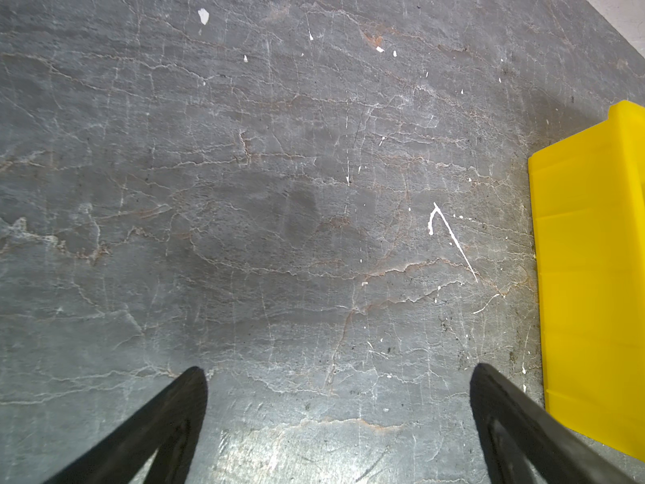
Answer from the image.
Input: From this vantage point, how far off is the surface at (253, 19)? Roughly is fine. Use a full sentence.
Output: Along the camera's viewing axis, the surface at (253, 19) is 19 cm out.
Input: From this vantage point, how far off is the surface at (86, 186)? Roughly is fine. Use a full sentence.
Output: Along the camera's viewing axis, the surface at (86, 186) is 15 cm out.
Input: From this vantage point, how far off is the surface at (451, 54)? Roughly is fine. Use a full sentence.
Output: Along the camera's viewing axis, the surface at (451, 54) is 24 cm out.
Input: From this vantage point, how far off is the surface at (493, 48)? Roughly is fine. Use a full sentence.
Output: Along the camera's viewing axis, the surface at (493, 48) is 26 cm out.
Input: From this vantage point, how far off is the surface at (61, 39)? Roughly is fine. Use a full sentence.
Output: Along the camera's viewing axis, the surface at (61, 39) is 15 cm out.
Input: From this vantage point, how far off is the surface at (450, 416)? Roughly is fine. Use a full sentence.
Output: Along the camera's viewing axis, the surface at (450, 416) is 19 cm out.
